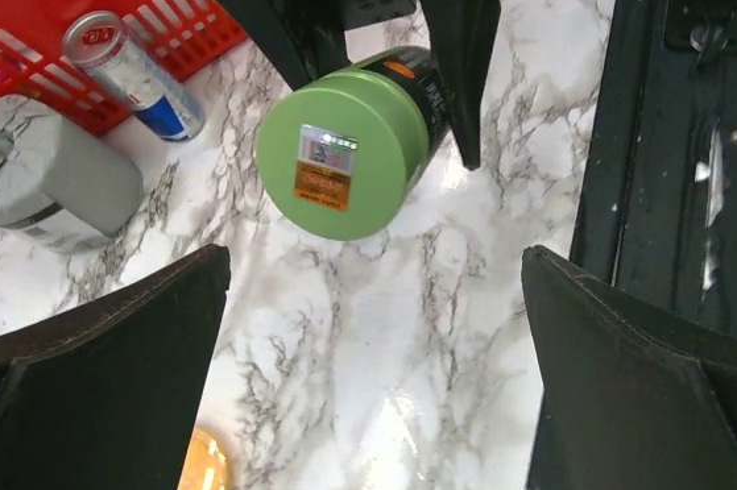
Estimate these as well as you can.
Q1. What's the overall length of the drink can near (98,44)?
a) 1259 mm b) 605 mm c) 290 mm d) 140 mm
A1. d

Q2. With the gripper opened to 67 mm, will the drink can near (98,44) fit between the fingers?
a) Yes b) No
A2. a

